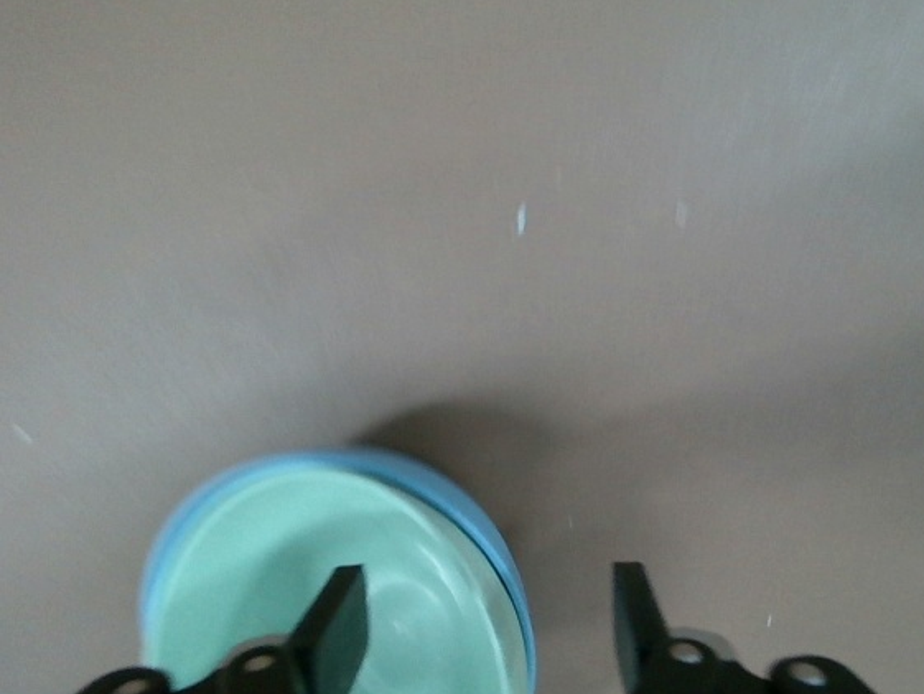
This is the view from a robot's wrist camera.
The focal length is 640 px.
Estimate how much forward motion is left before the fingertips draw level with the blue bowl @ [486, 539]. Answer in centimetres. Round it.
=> 3
